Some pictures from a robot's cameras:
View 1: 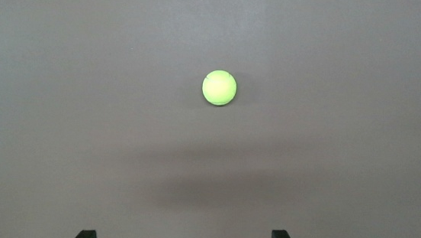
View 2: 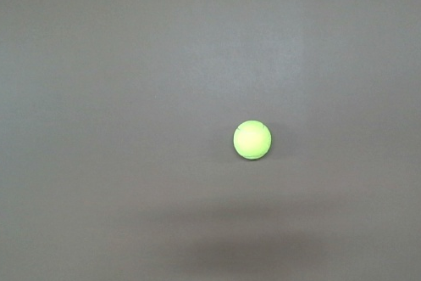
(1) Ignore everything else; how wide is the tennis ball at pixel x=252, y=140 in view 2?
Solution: 6.6 cm.
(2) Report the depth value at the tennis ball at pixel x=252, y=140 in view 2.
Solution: 55.8 cm.
